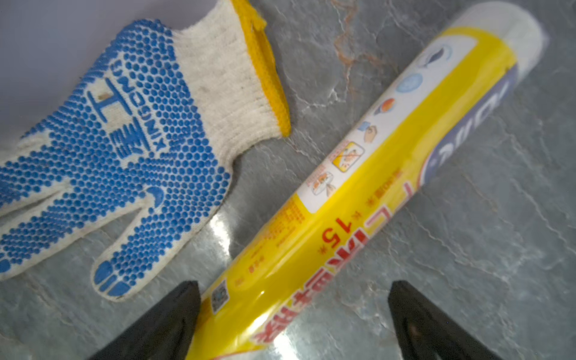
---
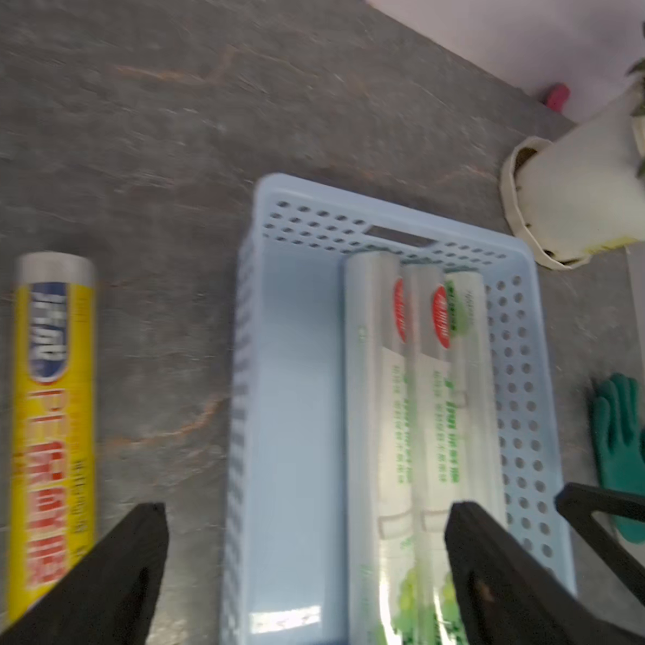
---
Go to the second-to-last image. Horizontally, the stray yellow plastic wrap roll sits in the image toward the right.
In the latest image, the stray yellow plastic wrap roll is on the left.
